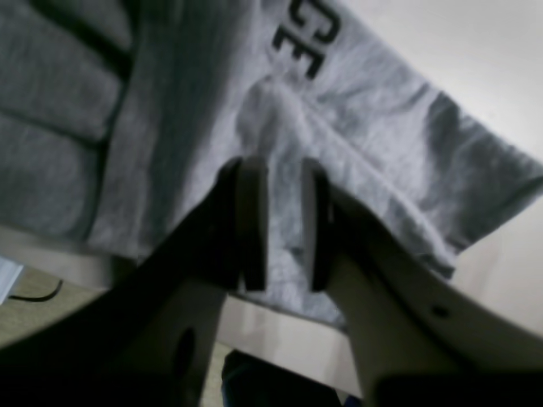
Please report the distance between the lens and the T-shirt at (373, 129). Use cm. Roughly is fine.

17

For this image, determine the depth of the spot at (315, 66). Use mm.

161

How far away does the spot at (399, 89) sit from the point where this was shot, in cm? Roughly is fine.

17

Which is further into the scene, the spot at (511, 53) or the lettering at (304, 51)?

spot at (511, 53)

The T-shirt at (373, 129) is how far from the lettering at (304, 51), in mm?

55

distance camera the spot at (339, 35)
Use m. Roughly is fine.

0.16

